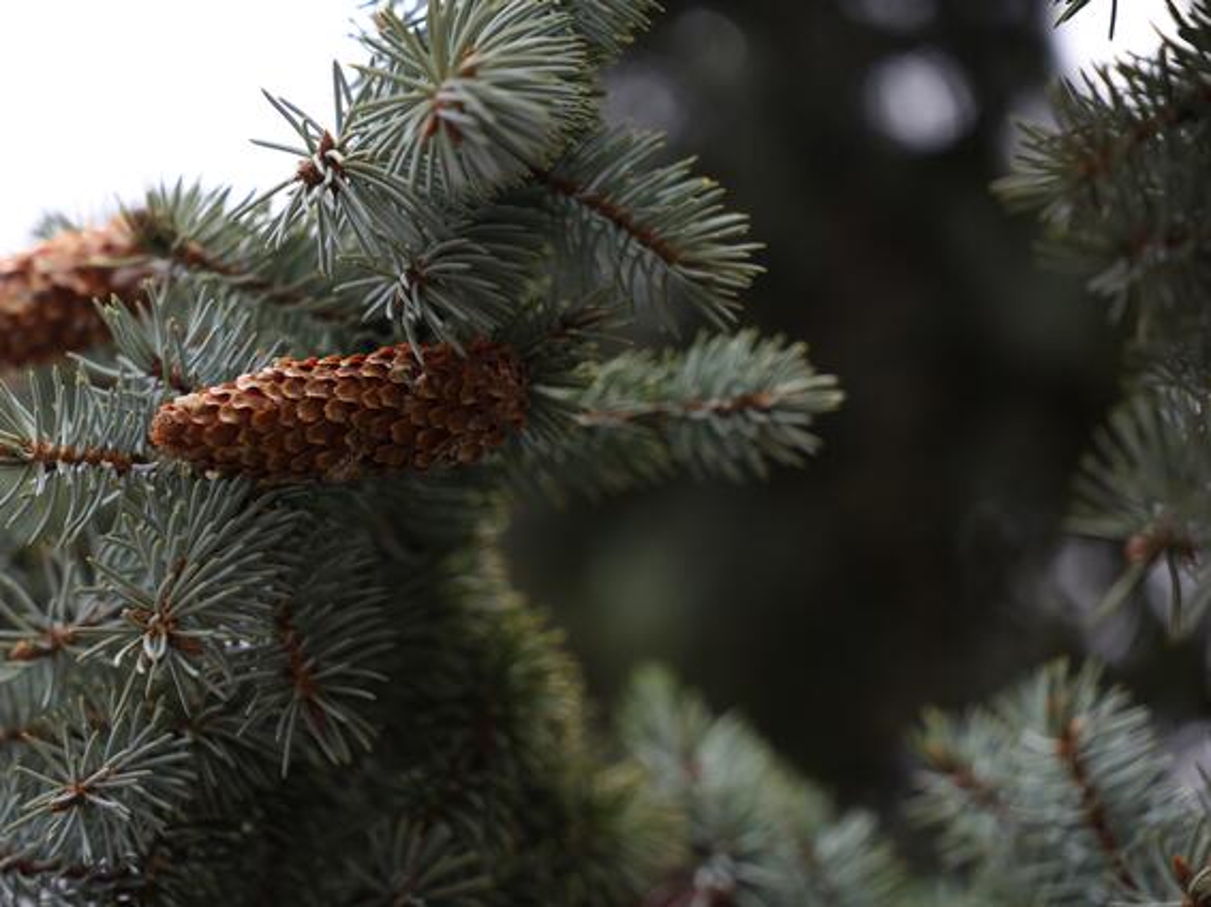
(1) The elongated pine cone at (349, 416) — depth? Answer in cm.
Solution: Approx. 48.9cm
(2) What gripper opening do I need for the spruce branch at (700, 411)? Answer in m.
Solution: Approx. 0.031m
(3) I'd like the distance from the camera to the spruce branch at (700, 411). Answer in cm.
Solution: Approx. 56.2cm
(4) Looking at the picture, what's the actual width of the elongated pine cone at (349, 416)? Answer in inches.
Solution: Approx. 1.0in
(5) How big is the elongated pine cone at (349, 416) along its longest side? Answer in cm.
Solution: Approx. 7.9cm
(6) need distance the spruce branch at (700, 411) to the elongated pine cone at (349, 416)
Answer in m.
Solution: Approx. 0.109m
